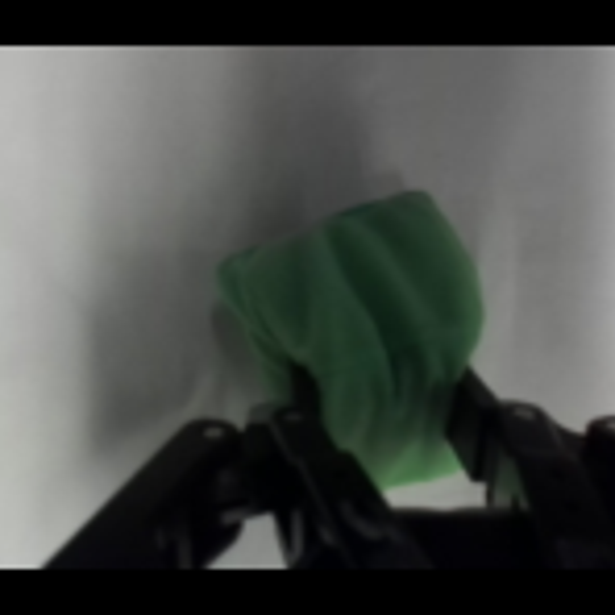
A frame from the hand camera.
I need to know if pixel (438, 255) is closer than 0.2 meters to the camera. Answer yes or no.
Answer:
Yes.
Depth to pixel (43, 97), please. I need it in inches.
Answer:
About 7.2 inches.
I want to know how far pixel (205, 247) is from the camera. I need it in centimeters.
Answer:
About 19.5 centimeters.
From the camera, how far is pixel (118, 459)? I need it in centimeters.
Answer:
About 19.1 centimeters.
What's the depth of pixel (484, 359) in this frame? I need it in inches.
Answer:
About 8.6 inches.
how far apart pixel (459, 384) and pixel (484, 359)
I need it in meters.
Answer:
About 0.082 meters.
